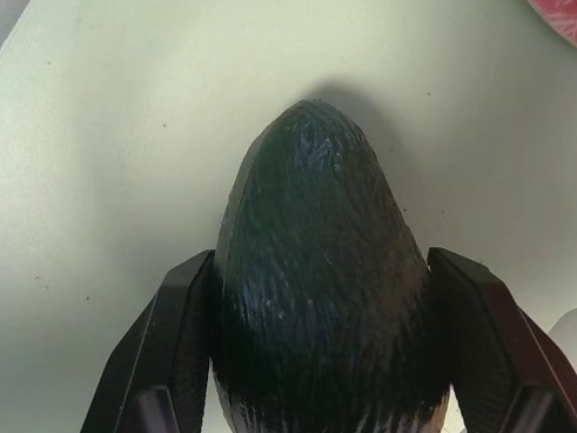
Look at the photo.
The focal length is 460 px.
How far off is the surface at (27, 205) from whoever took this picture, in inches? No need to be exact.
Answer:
5 in
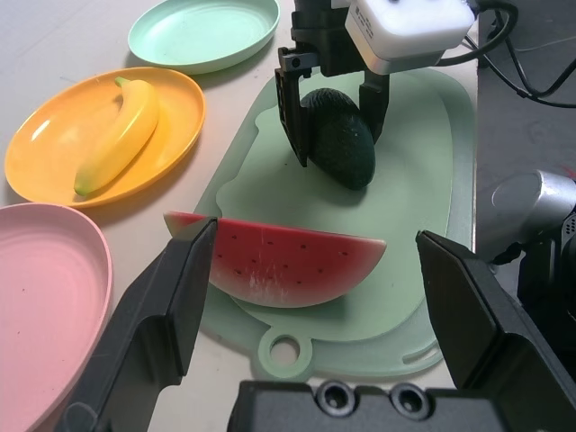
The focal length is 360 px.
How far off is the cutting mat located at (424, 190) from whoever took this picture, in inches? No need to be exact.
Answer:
11 in
